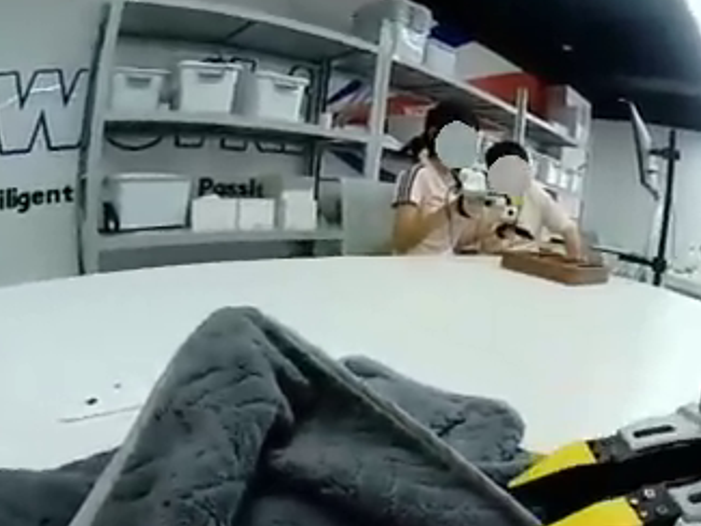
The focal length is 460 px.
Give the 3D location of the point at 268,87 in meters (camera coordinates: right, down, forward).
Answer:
(-0.410, -0.897, 2.156)

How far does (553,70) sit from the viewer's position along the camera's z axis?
4637 millimetres

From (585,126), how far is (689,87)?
1.47m

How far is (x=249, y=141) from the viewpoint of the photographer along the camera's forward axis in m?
2.82

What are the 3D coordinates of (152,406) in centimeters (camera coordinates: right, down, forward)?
(-9.4, 6.3, 19.2)

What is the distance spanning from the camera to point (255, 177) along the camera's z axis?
288.0 cm

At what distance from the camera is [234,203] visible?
233.7 cm

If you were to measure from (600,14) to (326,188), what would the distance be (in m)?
2.90

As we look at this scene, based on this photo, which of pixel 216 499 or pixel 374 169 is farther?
pixel 374 169

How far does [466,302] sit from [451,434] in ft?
1.72

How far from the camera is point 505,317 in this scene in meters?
0.70

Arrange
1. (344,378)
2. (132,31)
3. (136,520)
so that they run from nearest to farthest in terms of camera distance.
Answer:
(136,520), (344,378), (132,31)

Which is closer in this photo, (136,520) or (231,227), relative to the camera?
(136,520)

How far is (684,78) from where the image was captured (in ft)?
12.47

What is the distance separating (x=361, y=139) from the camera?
256.3 cm

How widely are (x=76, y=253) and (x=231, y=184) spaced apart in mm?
1039

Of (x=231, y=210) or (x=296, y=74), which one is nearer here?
(x=231, y=210)

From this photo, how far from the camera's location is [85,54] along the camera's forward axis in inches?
81.22

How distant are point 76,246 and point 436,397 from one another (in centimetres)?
247.8

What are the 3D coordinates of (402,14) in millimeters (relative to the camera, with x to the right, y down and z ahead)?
(301, -1649, 2649)

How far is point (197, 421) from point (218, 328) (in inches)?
2.46

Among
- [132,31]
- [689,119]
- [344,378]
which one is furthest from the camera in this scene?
[689,119]

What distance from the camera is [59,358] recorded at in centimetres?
39.5
